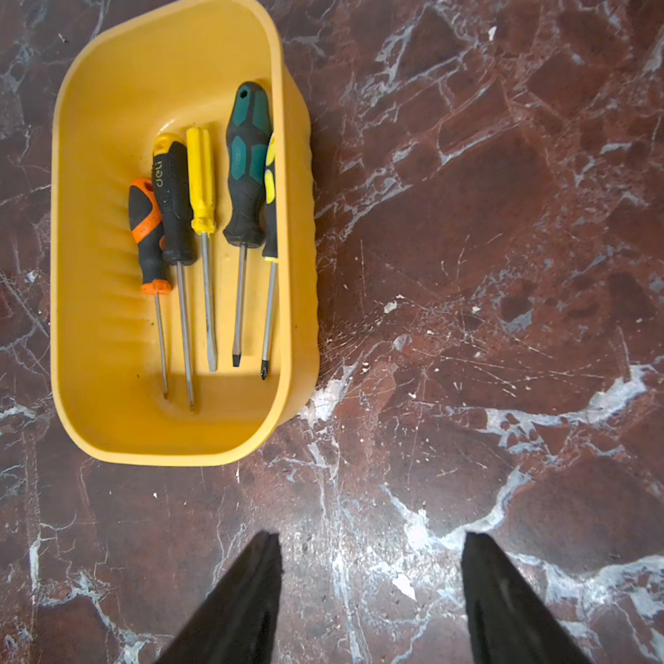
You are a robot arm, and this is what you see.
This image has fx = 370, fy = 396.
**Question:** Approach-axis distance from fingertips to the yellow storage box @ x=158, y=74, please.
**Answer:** 23.7 centimetres

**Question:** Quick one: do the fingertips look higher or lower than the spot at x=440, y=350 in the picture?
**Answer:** lower

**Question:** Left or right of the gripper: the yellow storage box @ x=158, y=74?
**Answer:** left

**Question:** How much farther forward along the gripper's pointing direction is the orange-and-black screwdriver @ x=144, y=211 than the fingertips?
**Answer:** 21.2 centimetres

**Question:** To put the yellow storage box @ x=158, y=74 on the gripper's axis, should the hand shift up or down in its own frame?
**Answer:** up

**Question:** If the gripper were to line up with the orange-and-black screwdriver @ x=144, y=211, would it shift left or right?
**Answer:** left

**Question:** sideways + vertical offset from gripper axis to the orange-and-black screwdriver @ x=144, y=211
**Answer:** 16.5 centimetres left, 4.1 centimetres up

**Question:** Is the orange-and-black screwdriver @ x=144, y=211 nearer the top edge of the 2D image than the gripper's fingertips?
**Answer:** yes

